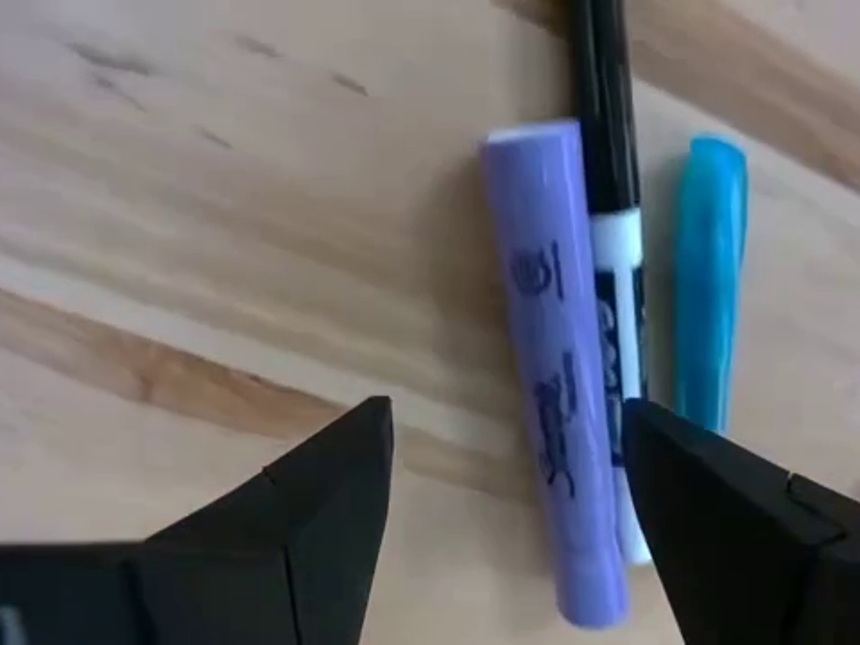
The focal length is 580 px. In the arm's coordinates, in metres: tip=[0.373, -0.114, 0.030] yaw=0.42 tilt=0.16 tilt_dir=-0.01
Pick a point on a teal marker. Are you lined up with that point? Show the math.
Teal marker: pixel (713, 190)
Going straight down, the gripper lands at: (486, 350)
Offset right in the image ≈ 0.041 m
Offset up in the image ≈ 0.041 m
Image right, in the arm's axes = (cos(yaw), sin(yaw)) = (cos(0.42), sin(0.42)) = (0.913, 0.408)
Image up, in the arm's axes = (-sin(yaw), cos(yaw)) = (-0.408, 0.913)
Move = offset right × image right + offset up × image up = 0.041 × (0.913, 0.408) + 0.041 × (-0.408, 0.913) = (0.021, 0.054) m
Target = tip + move = (0.373, -0.114) + (0.021, 0.054) = (0.394, -0.060) m
Length of the move = √(0.021² + 0.054²) = 0.058 m
Lined up (within 0.02 m)? 0.058 ≥ 0.02, so no
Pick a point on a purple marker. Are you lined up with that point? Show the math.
Purple marker: pixel (529, 154)
Going straight down, the gripper lands at: (486, 350)
Offset right in the image ≈ 0.004 m
Offset up in the image ≈ 0.048 m
Image right, in the arm's axes = (cos(yaw), sin(yaw)) = (cos(0.42), sin(0.42)) = (0.913, 0.408)
Image up, in the arm's axes = (-sin(yaw), cos(yaw)) = (-0.408, 0.913)
Move = offset right × image right + offset up × image up = 0.004 × (0.913, 0.408) + 0.048 × (-0.408, 0.913) = (-0.016, 0.045) m
Target = tip + move = (0.373, -0.114) + (-0.016, 0.045) = (0.357, -0.069) m
Length of the move = √((-0.016)² + 0.045²) = 0.048 m
Lined up (within 0.02 m)? 0.048 ≥ 0.02, so no
